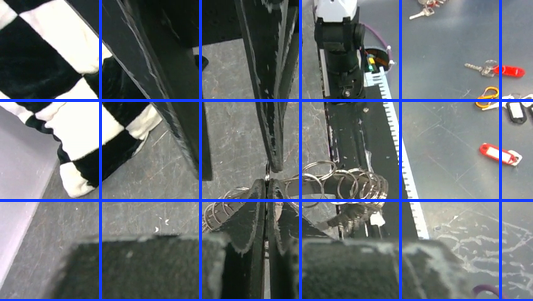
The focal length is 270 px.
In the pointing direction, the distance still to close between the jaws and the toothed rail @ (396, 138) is 25 cm.
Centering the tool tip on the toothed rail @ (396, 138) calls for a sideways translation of 23 cm right.
